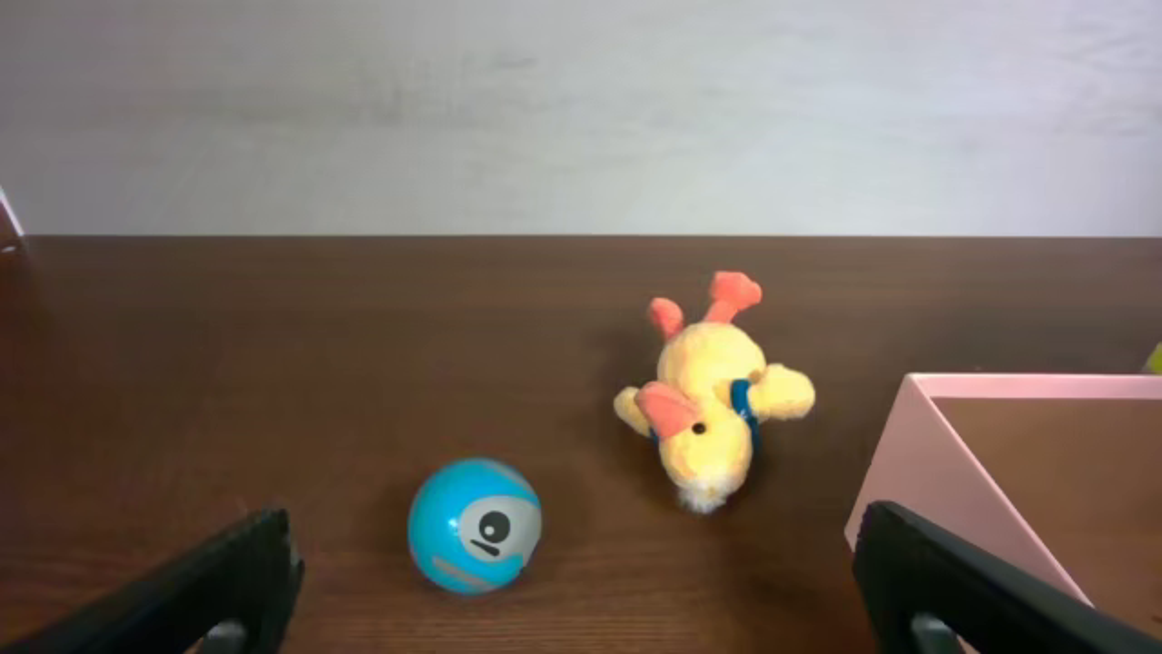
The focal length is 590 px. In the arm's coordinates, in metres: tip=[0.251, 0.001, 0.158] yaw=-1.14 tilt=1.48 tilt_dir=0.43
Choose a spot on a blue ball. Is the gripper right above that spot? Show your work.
Blue ball: at (476, 525)
Spot straight below the gripper: below the image
Gap right in the image ≈ -0.040 m
Gap up in the image ≈ 0.099 m
Image right, in the arm's axes = (cos(yaw), sin(yaw)) = (cos(-1.14), sin(-1.14)) = (0.418, -0.909)
Image up, in the arm's axes = (-sin(yaw), cos(yaw)) = (0.909, 0.418)
Move = gap right · image right + gap up · image up = -0.040 · (0.418, -0.909) + 0.099 · (0.909, 0.418) = (0.073, 0.078) m
Target = tip + move = (0.251, 0.001) + (0.073, 0.078) = (0.324, 0.079) m
Distance to move = √(0.073² + 0.078²) = 0.107 m
Lined up (within 0.02 m)? 0.107 ≥ 0.02, so no
